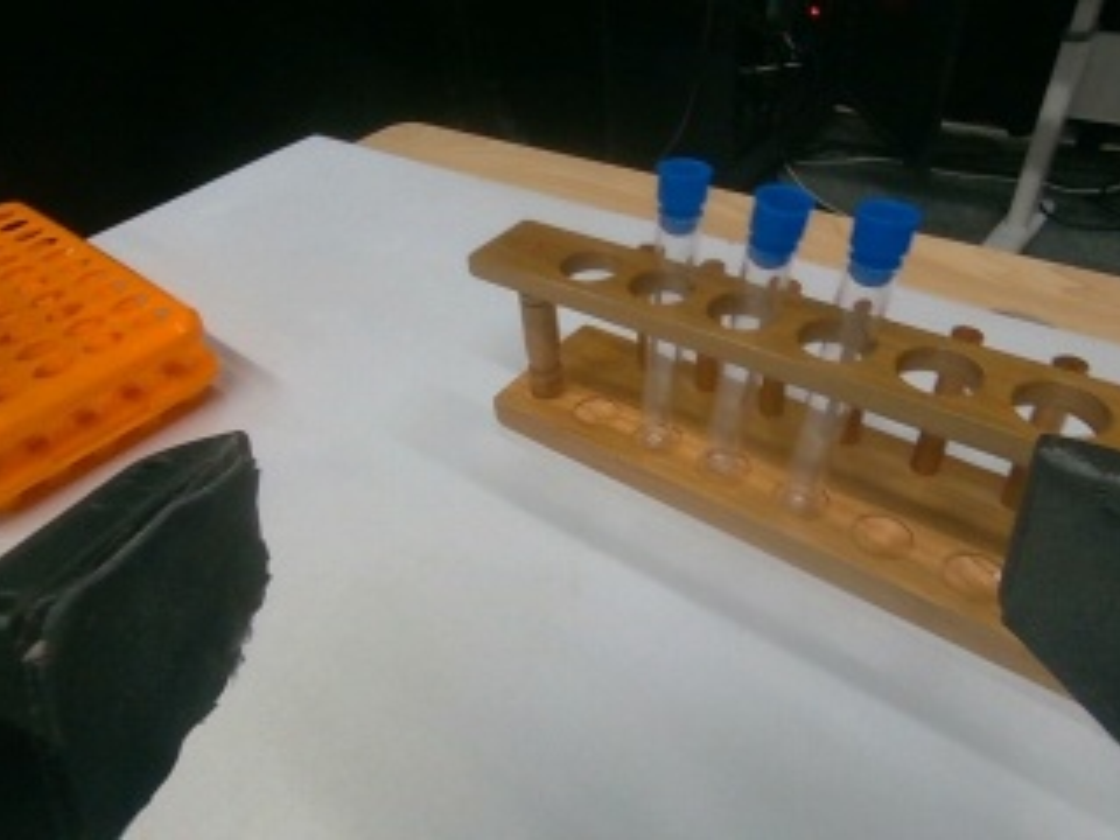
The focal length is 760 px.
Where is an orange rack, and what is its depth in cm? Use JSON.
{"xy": [61, 355], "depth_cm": 33.5}
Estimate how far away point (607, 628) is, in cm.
25.7
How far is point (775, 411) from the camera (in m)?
0.306
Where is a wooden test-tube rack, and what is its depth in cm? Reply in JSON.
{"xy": [904, 537], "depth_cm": 25.5}
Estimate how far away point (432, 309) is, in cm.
42.0
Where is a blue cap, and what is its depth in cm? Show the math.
Position in the image: (883, 222)
Opposite edges: (885, 201), (885, 281)
Span in the image = 281 - 201 = 80 px
Physical span ≈ 2.1 cm
Depth = focal length · physical span / span in the image = 760 · 2.1 / 80 = 19.9 cm
